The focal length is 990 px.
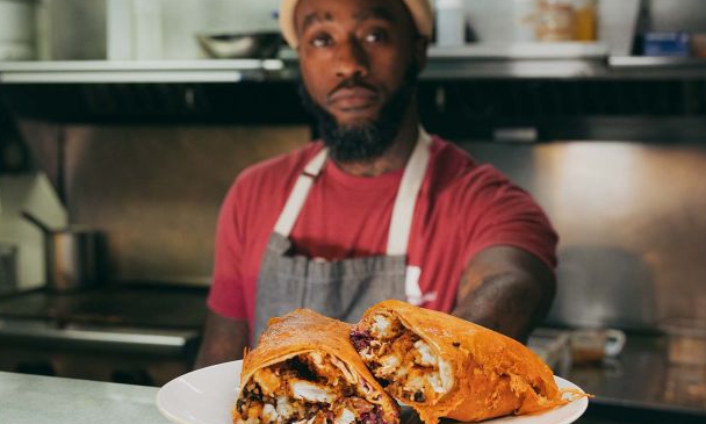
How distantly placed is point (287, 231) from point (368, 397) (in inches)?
56.1

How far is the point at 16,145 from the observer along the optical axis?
14.6 feet

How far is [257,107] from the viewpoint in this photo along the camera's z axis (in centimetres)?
408

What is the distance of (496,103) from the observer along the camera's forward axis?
145 inches

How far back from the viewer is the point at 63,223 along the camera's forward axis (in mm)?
4514

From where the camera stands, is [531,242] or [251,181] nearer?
[531,242]

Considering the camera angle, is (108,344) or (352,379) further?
(108,344)

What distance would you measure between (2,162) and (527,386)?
150 inches

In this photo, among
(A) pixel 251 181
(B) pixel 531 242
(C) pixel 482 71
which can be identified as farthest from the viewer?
(C) pixel 482 71

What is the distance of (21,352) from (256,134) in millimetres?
1269

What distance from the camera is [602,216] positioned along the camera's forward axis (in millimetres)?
3733

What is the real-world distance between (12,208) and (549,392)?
3925mm

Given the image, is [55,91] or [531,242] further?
[55,91]

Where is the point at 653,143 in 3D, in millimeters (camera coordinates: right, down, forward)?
(1109, -253, 3644)

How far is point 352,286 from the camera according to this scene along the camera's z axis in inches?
89.4

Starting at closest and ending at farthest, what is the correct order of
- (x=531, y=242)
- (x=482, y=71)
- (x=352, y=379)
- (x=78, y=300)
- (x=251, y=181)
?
1. (x=352, y=379)
2. (x=531, y=242)
3. (x=251, y=181)
4. (x=482, y=71)
5. (x=78, y=300)

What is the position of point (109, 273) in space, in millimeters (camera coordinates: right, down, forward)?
(-1072, 271, 4421)

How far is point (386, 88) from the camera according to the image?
7.92 ft

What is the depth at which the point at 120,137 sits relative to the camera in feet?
14.4

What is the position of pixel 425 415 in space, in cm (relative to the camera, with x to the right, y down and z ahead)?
(7, 20, 97)

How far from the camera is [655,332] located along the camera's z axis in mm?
3639

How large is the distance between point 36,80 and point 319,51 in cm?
183

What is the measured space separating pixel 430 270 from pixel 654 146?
1724mm
